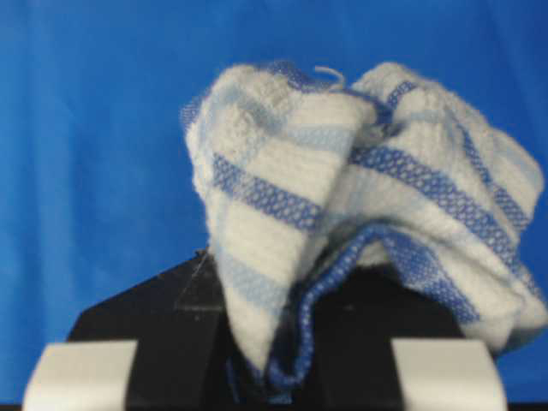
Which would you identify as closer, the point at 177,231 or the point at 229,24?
the point at 177,231

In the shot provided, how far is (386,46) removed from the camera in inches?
12.99

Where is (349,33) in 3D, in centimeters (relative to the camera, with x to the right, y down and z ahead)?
(4.7, -10.8, 33.4)

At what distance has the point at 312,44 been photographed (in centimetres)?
33.2

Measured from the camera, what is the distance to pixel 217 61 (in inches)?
13.02

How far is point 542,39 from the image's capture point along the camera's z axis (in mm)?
328

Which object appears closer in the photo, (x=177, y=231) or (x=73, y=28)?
(x=177, y=231)

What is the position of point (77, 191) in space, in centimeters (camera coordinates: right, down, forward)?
(-10.6, -1.3, 30.6)

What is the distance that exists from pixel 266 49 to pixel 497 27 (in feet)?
0.454

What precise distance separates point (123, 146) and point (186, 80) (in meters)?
0.054

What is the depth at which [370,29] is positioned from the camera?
334 millimetres

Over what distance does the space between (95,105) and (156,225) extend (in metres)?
0.084

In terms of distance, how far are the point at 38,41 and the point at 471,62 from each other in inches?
10.25

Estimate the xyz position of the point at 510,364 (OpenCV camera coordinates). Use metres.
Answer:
(0.116, 0.073, 0.269)

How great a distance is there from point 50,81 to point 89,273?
0.401 ft

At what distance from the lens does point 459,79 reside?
1.052ft

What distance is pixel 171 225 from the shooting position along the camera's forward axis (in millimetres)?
297

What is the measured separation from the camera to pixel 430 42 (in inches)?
13.00

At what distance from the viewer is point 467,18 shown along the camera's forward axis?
33.5 centimetres

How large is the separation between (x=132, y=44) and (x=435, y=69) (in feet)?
0.594
